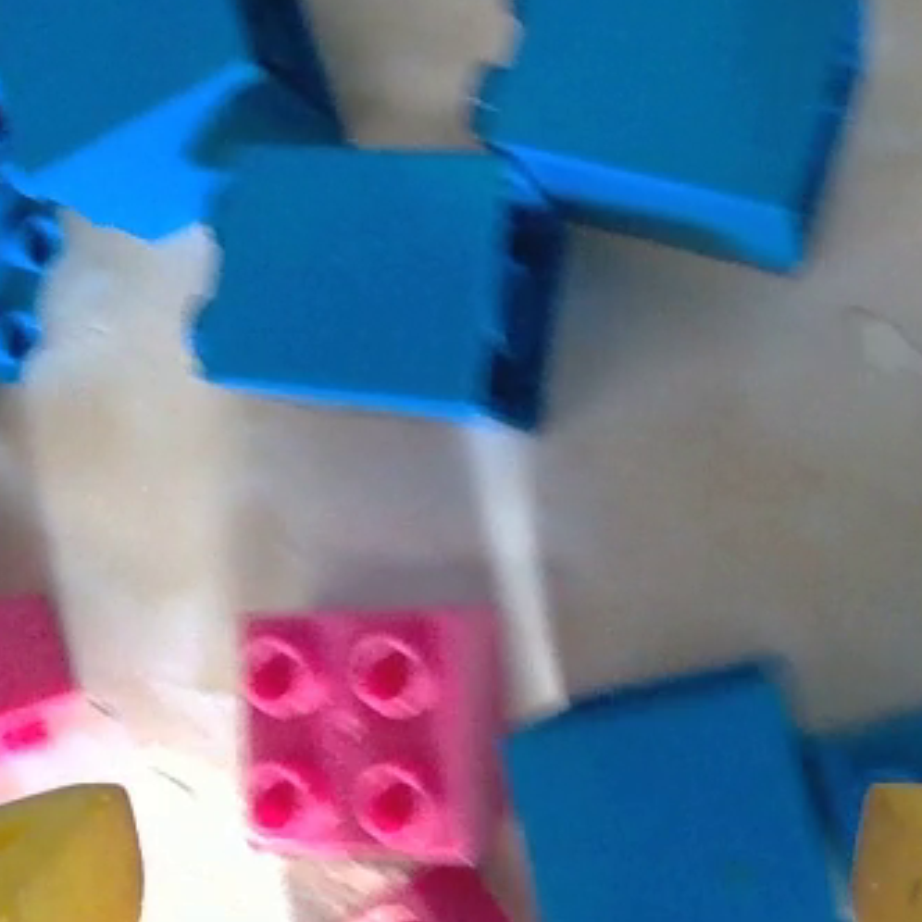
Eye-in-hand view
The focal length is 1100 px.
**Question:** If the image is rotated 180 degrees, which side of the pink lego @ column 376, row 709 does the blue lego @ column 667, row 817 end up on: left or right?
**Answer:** left

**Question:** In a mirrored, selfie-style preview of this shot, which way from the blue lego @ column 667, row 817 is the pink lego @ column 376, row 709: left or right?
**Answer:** right

